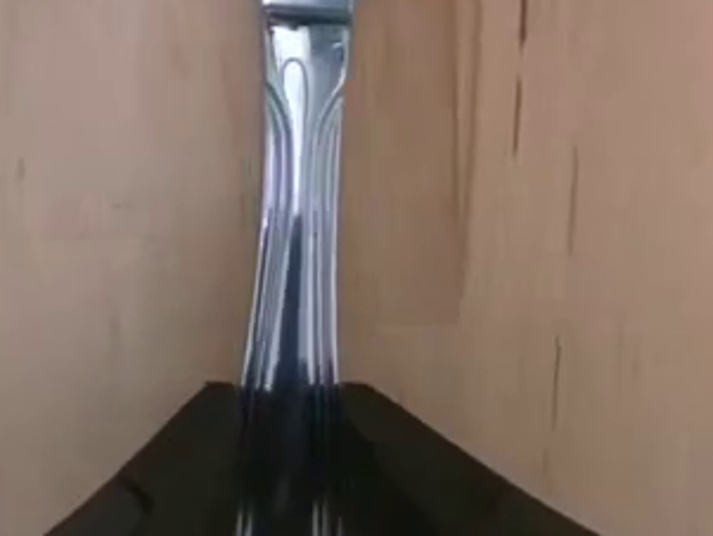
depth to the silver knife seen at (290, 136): 9.4 centimeters.
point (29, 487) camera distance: 8.9 centimeters.
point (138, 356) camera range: 9.1 centimeters.
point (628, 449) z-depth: 10.4 centimeters.
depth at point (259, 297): 9.4 centimeters.
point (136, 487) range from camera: 6.9 centimeters.
